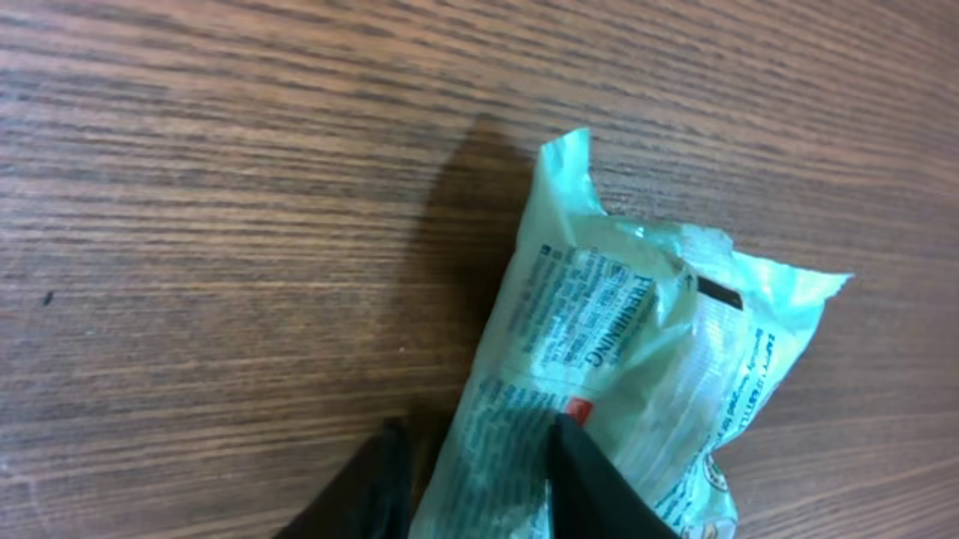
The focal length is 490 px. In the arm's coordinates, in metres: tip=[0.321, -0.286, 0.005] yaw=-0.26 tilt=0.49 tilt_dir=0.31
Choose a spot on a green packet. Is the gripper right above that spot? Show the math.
Green packet: pixel (651, 327)
Where the gripper would land: (476, 442)
Offset right in the image ≈ 0.025 m
Offset up in the image ≈ 0.025 m
Image right, in the arm's axes = (cos(yaw), sin(yaw)) = (cos(-0.26), sin(-0.26)) = (0.966, -0.257)
Image up, in the arm's axes = (-sin(yaw), cos(yaw)) = (0.257, 0.966)
Move = offset right × image right + offset up × image up = 0.025 × (0.966, -0.257) + 0.025 × (0.257, 0.966) = (0.031, 0.018) m
Goal = tip + move = (0.321, -0.286) + (0.031, 0.018) = (0.352, -0.268) m
Distance to move = √(0.031² + 0.018²) = 0.036 m
Lined up (within 0.02 m)? 0.036 ≥ 0.02, so no
